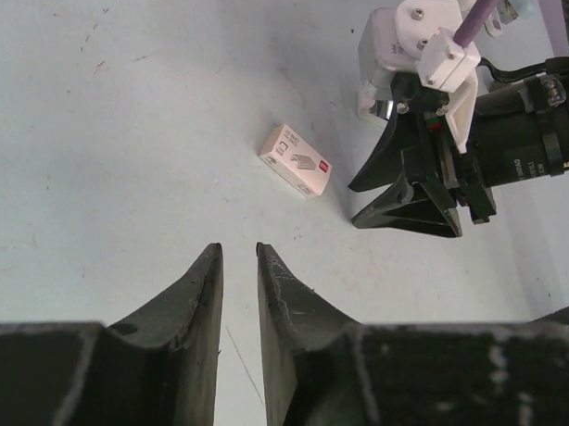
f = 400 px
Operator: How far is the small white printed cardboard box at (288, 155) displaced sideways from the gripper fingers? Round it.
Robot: 4cm right
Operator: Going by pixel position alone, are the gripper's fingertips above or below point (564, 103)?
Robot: below
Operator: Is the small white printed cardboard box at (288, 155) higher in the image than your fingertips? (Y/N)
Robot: Y
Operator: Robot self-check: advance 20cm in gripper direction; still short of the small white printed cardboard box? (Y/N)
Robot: N
